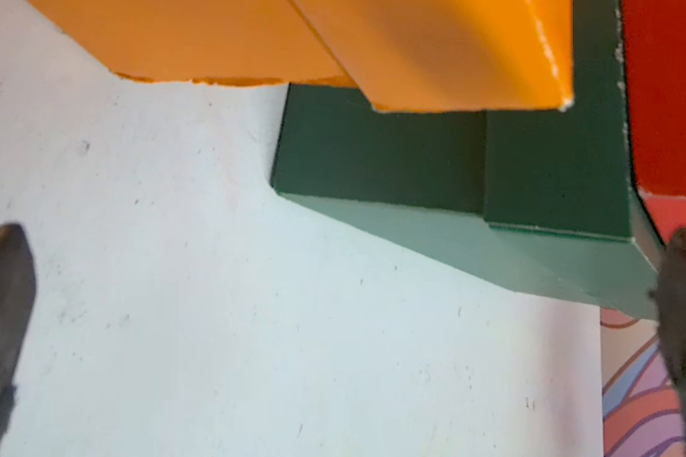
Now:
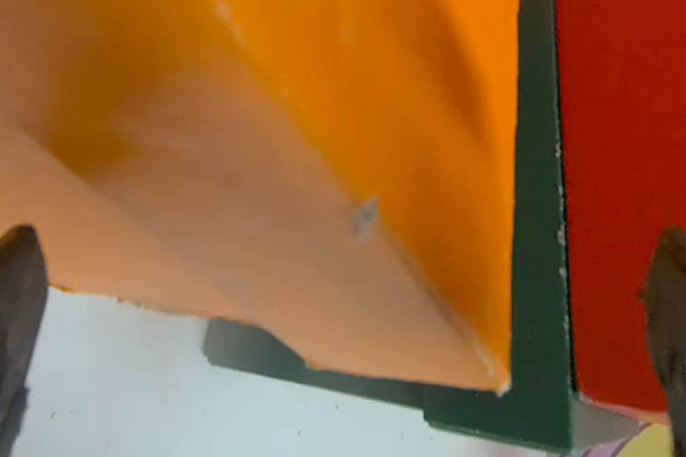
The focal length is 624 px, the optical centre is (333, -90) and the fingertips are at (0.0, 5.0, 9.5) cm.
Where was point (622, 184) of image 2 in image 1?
[681, 5]
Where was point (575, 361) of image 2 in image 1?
[634, 161]
